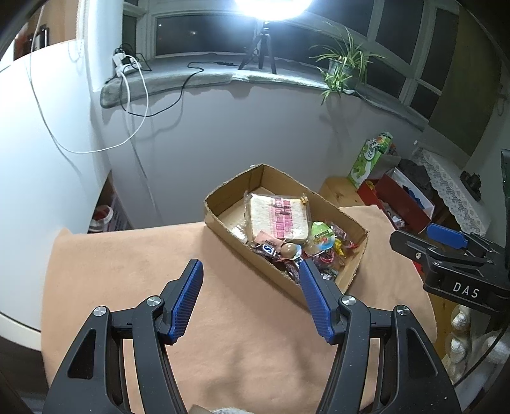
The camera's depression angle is 48 degrees.
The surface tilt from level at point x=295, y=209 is 26 degrees.
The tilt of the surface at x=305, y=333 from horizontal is 0 degrees.
